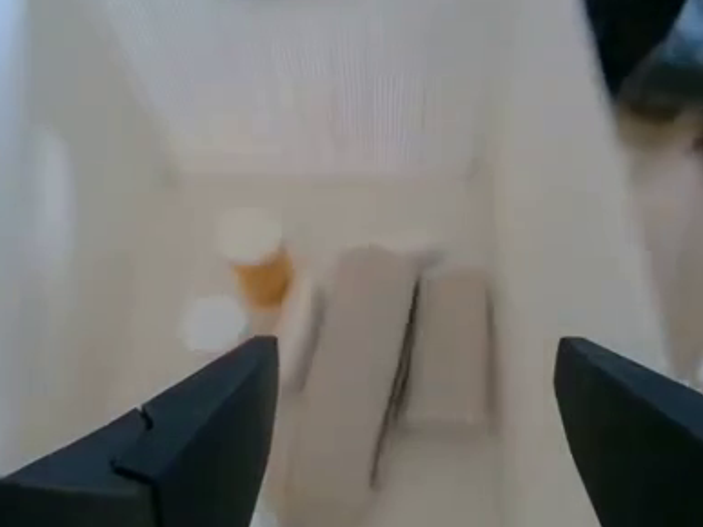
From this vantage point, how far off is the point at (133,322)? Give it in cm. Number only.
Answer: 40.8
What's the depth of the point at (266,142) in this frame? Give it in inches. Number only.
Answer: 17.4
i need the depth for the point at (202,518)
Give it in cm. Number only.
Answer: 7.3
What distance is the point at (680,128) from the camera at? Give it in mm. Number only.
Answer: 493
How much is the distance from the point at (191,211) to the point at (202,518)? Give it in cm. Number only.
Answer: 40.1
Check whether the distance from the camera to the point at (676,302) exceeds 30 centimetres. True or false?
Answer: true
